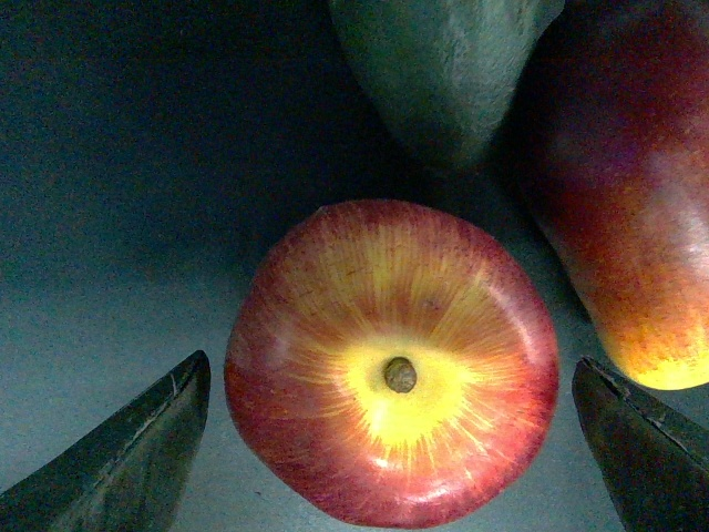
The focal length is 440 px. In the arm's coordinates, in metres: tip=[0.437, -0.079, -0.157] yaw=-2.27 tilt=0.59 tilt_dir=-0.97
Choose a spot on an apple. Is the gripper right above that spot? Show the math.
Apple: at (392, 366)
Where the gripper would land: (389, 370)
Error right in the picture ~ -0.003 m
Error up in the picture ~ 0.003 m
Picture right, in the arm's axes = (cos(yaw), sin(yaw)) = (cos(-2.27), sin(-2.27)) = (-0.644, -0.765)
Picture up, in the arm's axes = (-sin(yaw), cos(yaw)) = (0.765, -0.644)
Move = error right * picture right + error up * picture up = -0.003 * (-0.644, -0.765) + 0.003 * (0.765, -0.644) = (0.004, 0.000) m
Goal = tip + move = (0.437, -0.079) + (0.004, 0.000) = (0.441, -0.079) m
Distance to move = sqrt(0.004**2 + 0.000**2) = 0.004 m
Lined up (within 0.02 m)? 0.004 < 0.02, so yes
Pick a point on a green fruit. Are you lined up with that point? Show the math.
Green fruit: at (443, 67)
Where the gripper would land: (389, 370)
Error right in the picture ~ 0.012 m
Error up in the picture ~ 0.071 m
Picture right, in the arm's axes = (cos(yaw), sin(yaw)) = (cos(-2.27), sin(-2.27)) = (-0.644, -0.765)
Picture up, in the arm's axes = (-sin(yaw), cos(yaw)) = (0.765, -0.644)
Move = error right * picture right + error up * picture up = 0.012 * (-0.644, -0.765) + 0.071 * (0.765, -0.644) = (0.047, -0.055) m
Goal = tip + move = (0.437, -0.079) + (0.047, -0.055) = (0.484, -0.134) m
Distance to move = sqrt(0.047**2 + (-0.055)**2) = 0.072 m
Lined up (within 0.02 m)? 0.072 >= 0.02, so no
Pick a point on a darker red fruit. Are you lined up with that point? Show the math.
Darker red fruit: at (620, 200)
Where the gripper would land: (389, 370)
Error right in the picture ~ 0.058 m
Error up in the picture ~ 0.041 m
Picture right, in the arm's axes = (cos(yaw), sin(yaw)) = (cos(-2.27), sin(-2.27)) = (-0.644, -0.765)
Picture up, in the arm's axes = (-sin(yaw), cos(yaw)) = (0.765, -0.644)
Move = error right * picture right + error up * picture up = 0.058 * (-0.644, -0.765) + 0.041 * (0.765, -0.644) = (-0.006, -0.071) m
Goal = tip + move = (0.437, -0.079) + (-0.006, -0.071) = (0.431, -0.150) m
Distance to move = sqrt((-0.006)**2 + (-0.071)**2) = 0.071 m
Lined up (within 0.02 m)? 0.071 >= 0.02, so no
